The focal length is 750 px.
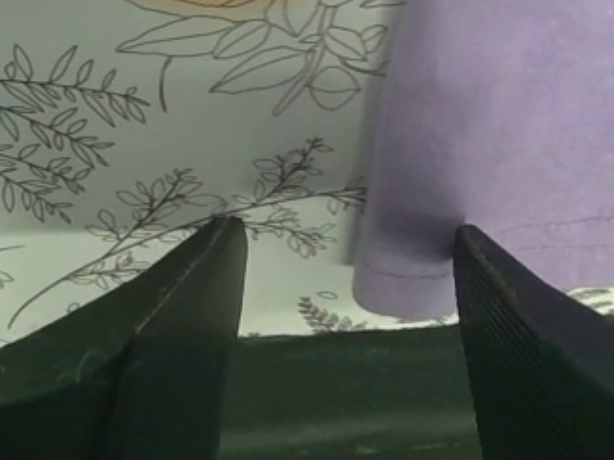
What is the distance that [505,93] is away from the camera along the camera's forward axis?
13.4 cm

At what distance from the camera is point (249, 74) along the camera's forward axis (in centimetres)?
12.9

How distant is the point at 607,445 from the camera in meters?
0.059

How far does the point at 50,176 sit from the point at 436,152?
0.242ft

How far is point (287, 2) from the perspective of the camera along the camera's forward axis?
4.67 inches

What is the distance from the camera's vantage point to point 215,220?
6.01 inches

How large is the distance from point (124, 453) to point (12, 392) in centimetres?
1.6

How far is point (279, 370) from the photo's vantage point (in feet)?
0.669

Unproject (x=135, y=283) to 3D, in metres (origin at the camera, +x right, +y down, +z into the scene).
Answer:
(-0.025, 0.007, 0.110)

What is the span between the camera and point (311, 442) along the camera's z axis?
23.6 centimetres

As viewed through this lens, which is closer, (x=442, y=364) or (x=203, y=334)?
(x=203, y=334)

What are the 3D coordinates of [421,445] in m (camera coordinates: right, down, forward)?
(0.037, 0.069, 0.247)

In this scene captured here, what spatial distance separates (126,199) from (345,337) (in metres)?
0.074

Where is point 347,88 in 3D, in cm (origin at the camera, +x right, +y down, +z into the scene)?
(0.7, -2.6, 13.3)

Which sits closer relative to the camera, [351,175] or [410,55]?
[410,55]

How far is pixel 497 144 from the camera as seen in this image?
143 mm

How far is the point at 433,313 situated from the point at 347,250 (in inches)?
1.14

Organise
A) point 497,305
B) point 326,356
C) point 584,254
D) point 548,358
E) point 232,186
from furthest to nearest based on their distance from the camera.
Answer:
point 326,356 → point 584,254 → point 232,186 → point 497,305 → point 548,358

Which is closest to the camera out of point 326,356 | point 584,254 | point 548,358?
point 548,358

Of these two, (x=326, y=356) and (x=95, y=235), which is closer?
(x=95, y=235)

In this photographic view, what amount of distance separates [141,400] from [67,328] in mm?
16

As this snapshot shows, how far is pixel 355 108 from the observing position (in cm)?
13.7

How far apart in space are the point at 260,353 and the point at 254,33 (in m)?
0.098
